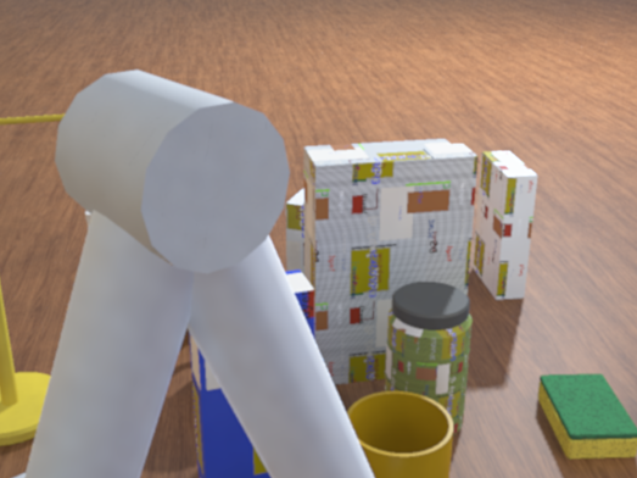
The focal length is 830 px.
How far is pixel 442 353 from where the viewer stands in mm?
723

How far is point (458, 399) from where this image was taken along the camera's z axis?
75.4cm

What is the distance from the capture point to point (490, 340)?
0.936 metres

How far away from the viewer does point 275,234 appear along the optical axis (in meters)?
1.213

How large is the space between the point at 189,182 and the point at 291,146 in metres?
1.350

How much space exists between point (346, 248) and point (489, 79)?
1.489 metres

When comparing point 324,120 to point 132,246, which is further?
point 324,120

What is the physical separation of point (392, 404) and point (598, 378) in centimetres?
25.4

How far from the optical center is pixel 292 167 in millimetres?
1496

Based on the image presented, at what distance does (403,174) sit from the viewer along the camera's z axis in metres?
0.775

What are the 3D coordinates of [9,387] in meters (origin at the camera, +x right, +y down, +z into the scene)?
(-0.294, 0.141, 0.788)

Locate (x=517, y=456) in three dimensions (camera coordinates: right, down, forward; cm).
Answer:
(18.0, 19.7, 74.8)

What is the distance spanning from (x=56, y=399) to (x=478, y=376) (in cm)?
61.8

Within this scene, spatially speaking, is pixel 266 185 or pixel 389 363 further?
pixel 389 363

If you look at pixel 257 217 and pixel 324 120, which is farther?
pixel 324 120

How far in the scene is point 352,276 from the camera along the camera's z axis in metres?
0.807

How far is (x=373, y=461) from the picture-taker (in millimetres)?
614
